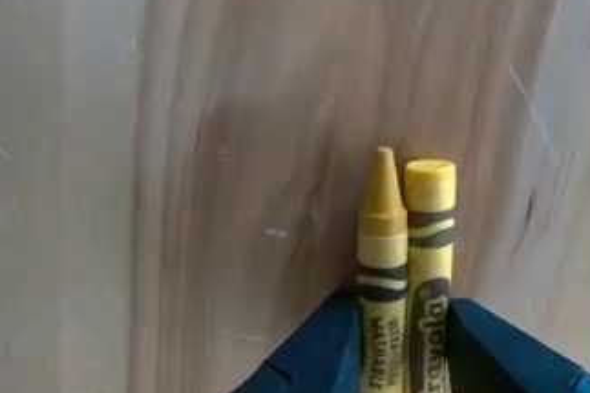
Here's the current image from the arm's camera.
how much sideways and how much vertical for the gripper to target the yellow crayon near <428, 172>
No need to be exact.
0 mm right, then 30 mm up.
